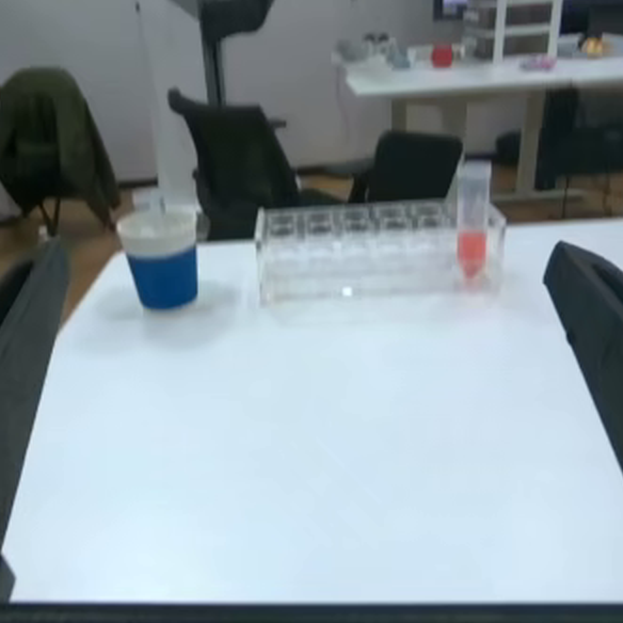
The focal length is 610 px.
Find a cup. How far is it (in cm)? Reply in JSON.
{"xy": [155, 232], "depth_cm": 60.8}
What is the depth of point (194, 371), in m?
0.512
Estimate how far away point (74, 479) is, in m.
0.410
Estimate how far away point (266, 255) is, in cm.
61.3
